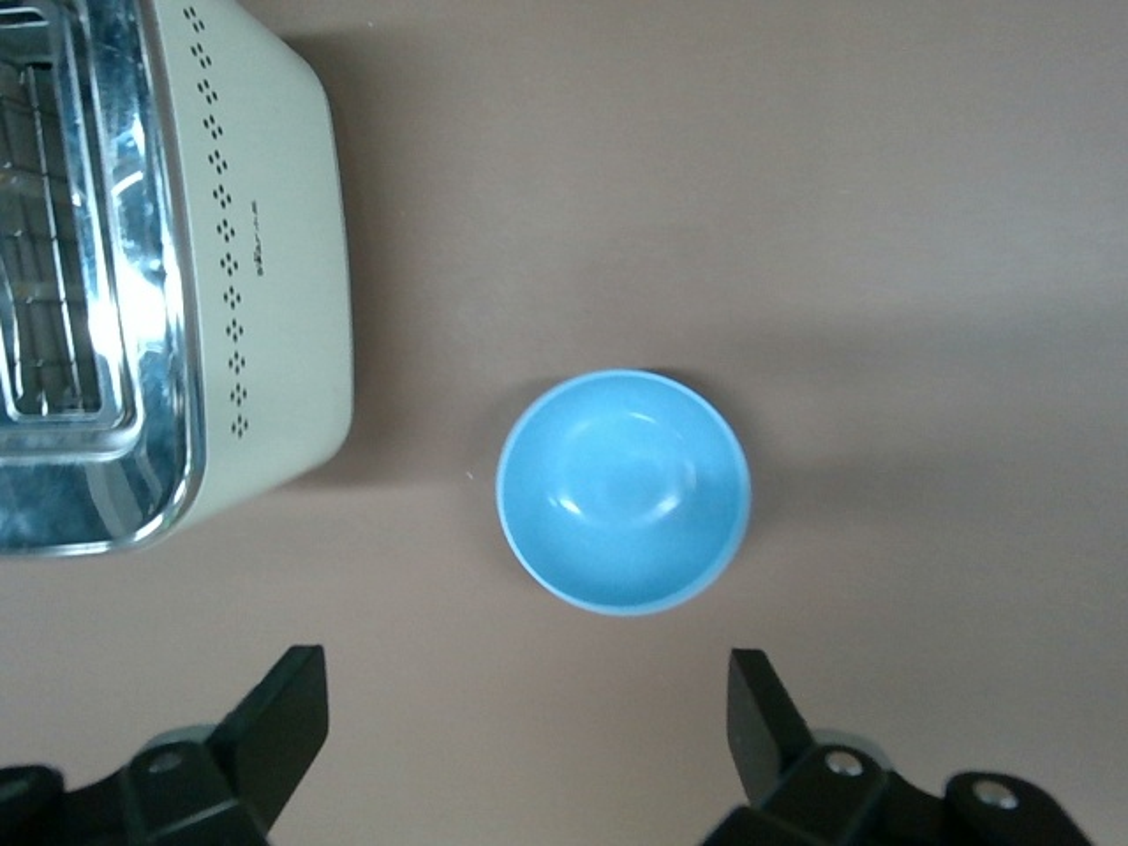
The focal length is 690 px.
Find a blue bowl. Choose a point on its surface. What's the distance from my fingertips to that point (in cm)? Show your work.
Where the fingertips would meet: at (526, 688), depth ~ 16.4 cm
Blue bowl: at (624, 483), depth ~ 40.2 cm
Forward = object depth - fingertip depth = 40.2 - 16.4 = 23.8 cm
Right of the fingertips ~ 4.3 cm
Down from the fingertips ~ -3.1 cm
Total distance = sqrt(forward**2 + right**2 + down**2) = sqrt(23.8**2 + 4.3**2 + (-3.1)**2) = 24.4 cm
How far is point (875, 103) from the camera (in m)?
0.37
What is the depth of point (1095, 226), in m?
0.37
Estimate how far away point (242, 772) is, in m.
0.12
